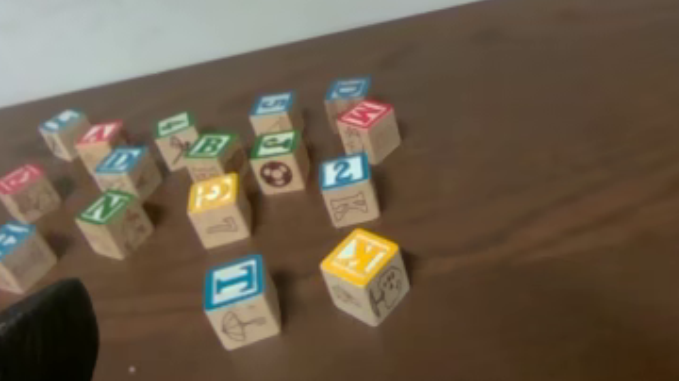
Is the breadth of the cube at (366, 280) smaller than 0.02 metres?
Nope
Where along the depth axis is the cube at (366, 280), counting from the camera?
Approx. 0.288 metres
